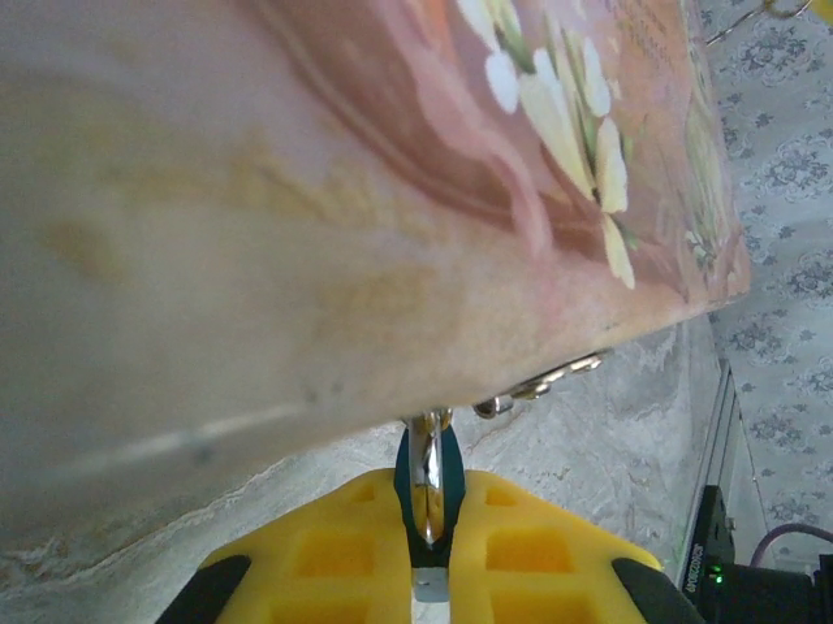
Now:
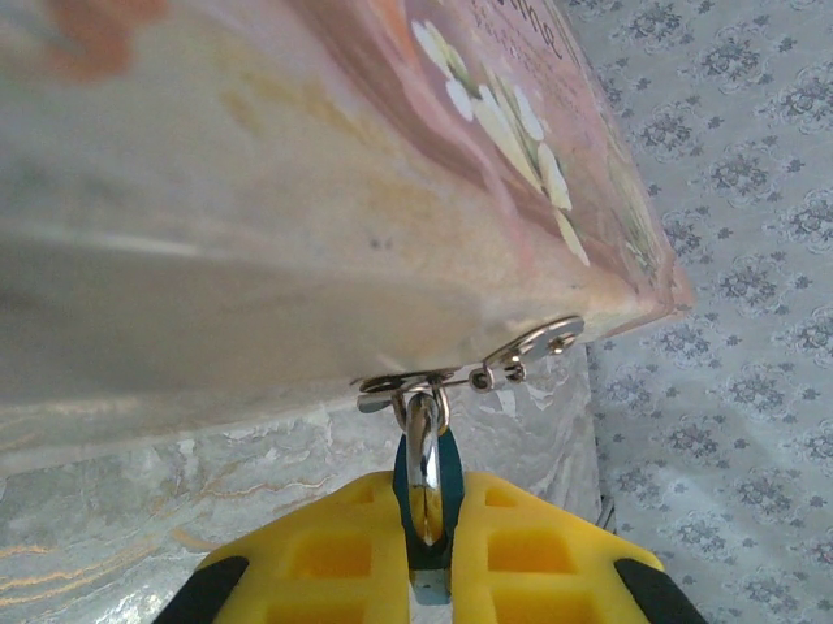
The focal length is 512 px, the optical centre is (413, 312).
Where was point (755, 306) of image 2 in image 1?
out of view
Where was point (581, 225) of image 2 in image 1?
moved
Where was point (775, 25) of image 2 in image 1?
out of view
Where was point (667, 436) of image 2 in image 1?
[789, 279]
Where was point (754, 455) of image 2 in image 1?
out of view
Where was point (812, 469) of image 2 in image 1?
out of view
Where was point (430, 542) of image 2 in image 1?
moved
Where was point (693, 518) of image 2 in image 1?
[830, 362]
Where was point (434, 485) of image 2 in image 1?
moved
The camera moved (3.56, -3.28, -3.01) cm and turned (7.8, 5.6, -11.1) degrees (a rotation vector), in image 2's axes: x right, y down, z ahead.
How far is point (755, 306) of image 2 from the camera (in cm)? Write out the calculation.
In image 1: out of view, so can't triangulate
Depth by eye ≈ 50.8 cm
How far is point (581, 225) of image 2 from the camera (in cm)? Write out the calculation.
In image 1: it moved, so can't triangulate
Depth by eye ≈ 9.9 cm
